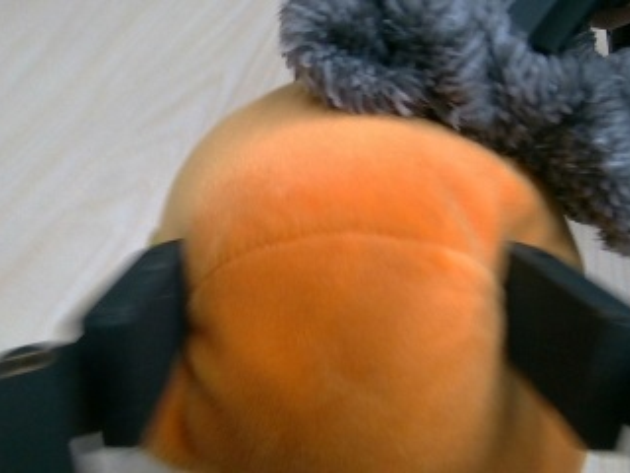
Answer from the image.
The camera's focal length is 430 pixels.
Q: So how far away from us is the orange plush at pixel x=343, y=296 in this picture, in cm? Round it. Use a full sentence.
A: The estimated depth of the orange plush at pixel x=343, y=296 from the camera is 8 cm.
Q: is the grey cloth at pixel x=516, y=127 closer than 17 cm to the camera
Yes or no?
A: yes
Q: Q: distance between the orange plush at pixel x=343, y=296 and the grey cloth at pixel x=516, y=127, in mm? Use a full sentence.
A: Taking depth into account, the orange plush at pixel x=343, y=296 and the grey cloth at pixel x=516, y=127 are 60 mm apart.
